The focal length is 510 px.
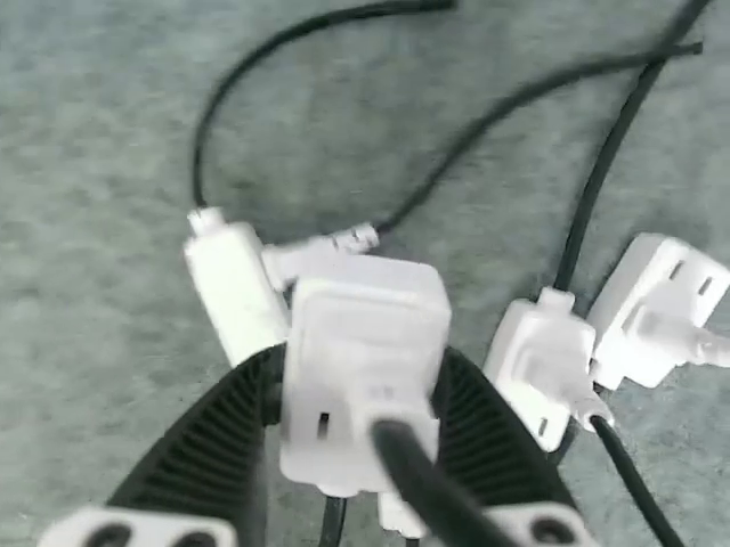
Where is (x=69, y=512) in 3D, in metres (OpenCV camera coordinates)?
(-0.124, 0.096, 0.207)

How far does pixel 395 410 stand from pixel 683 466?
18.2 cm

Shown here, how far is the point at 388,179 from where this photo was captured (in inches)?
7.32

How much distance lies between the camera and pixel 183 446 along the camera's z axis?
89mm

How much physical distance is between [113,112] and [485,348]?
0.523 ft

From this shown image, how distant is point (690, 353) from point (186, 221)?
0.569 feet

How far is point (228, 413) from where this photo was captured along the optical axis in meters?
0.098

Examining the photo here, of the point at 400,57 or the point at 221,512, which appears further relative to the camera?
the point at 400,57

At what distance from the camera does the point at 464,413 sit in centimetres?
10.1

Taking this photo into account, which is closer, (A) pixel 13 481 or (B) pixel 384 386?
(B) pixel 384 386

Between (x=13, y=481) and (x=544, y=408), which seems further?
(x=13, y=481)

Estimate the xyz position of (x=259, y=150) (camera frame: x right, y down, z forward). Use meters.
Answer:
(-0.042, -0.044, 0.183)

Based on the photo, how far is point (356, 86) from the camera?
7.07 inches

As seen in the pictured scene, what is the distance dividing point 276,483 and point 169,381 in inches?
2.33

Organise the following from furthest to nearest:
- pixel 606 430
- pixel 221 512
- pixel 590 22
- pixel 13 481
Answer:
pixel 13 481 > pixel 590 22 > pixel 606 430 > pixel 221 512

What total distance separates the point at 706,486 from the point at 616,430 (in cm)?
4.9

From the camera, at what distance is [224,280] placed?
16.2 cm

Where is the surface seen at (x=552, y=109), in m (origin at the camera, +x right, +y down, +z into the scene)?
(0.063, -0.058, 0.183)

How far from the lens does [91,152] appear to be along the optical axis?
0.592 feet

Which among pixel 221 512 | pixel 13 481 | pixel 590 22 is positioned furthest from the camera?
pixel 13 481

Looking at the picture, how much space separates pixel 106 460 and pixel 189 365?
0.173 feet

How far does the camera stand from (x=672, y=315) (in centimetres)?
17.3

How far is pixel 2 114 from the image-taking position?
177 mm
